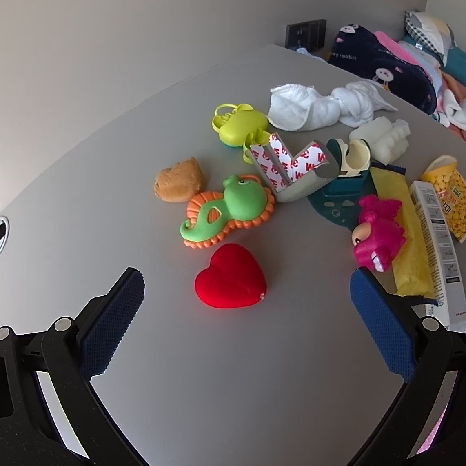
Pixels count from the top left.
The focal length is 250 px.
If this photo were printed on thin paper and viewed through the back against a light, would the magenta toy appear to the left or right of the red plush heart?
Left.

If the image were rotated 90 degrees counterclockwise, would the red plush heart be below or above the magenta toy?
Below.

